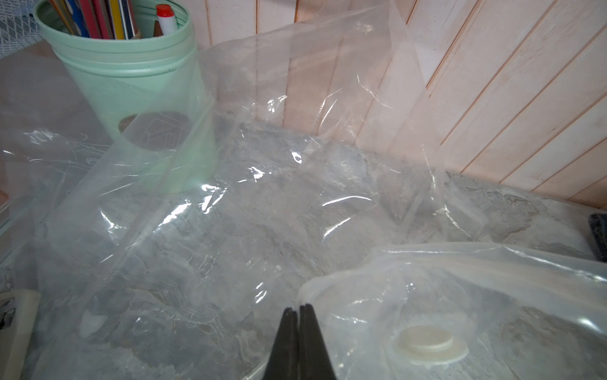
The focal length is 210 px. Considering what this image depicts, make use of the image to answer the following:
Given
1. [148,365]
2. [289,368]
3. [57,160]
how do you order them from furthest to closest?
[57,160], [148,365], [289,368]

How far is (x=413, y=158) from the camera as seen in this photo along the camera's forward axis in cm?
36.1

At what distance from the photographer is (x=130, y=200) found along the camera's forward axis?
0.805 feet

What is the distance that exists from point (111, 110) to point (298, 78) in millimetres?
237

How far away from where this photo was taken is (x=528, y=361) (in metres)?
0.21

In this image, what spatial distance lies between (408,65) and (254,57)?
0.723ft

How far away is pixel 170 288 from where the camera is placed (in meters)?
0.20

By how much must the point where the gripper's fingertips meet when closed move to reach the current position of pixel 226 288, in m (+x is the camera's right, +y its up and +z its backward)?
(-0.072, -0.039, -0.115)

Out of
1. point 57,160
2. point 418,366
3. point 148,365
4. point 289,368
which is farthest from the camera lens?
point 57,160

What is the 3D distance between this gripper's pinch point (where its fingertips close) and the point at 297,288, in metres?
0.13

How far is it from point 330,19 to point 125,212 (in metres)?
0.33

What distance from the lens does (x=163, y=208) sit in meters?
0.25

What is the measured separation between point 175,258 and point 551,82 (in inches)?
19.61

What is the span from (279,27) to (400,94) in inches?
7.60

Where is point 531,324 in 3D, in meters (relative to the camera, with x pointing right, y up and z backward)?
(0.254, -0.135, -0.232)

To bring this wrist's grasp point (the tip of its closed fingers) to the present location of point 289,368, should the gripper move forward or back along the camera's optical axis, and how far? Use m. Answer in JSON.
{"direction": "back", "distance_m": 0.033}

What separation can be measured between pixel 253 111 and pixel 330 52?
0.492 feet

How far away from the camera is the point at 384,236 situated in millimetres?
268

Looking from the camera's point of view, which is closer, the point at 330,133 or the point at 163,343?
the point at 163,343

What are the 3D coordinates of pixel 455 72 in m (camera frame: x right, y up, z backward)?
(0.210, 0.152, -0.285)

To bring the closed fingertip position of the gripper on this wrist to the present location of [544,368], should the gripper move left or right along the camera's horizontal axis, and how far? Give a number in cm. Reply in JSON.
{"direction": "right", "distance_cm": 24.3}

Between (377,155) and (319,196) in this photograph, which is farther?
(377,155)

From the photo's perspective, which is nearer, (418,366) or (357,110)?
(418,366)

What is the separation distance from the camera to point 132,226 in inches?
9.05

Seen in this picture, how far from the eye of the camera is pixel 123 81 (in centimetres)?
16.3

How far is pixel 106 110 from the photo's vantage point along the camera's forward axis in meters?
0.18

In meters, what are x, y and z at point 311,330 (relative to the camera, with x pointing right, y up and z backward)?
(0.004, -0.046, -0.076)
